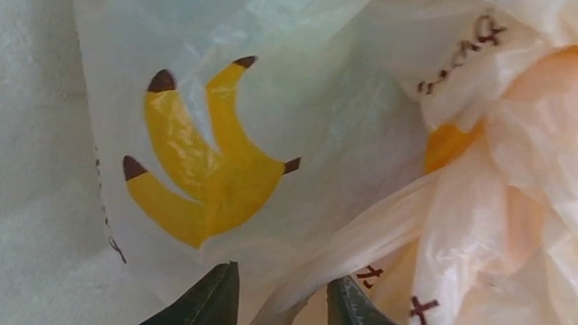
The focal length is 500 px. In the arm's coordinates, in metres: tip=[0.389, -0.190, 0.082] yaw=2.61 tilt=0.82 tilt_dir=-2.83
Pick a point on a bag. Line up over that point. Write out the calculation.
Bag: pixel (331, 253)
Going straight down, the gripper lands at: (281, 276)
Gap right in the image ≈ 0.005 m
Gap up in the image ≈ 0.012 m
Image right, in the arm's axes = (cos(yaw), sin(yaw)) = (cos(2.61), sin(2.61)) = (-0.862, 0.507)
Image up, in the arm's axes = (-sin(yaw), cos(yaw)) = (-0.507, -0.862)
Move = gap right × image right + gap up × image up = 0.005 × (-0.862, 0.507) + 0.012 × (-0.507, -0.862) = (-0.010, -0.008) m
Target = tip + move = (0.389, -0.190) + (-0.010, -0.008) = (0.379, -0.198) m
Length of the move = √((-0.010)² + (-0.008)²) = 0.013 m
Lined up before moving (within 0.02 m)? 0.013 < 0.02, so yes
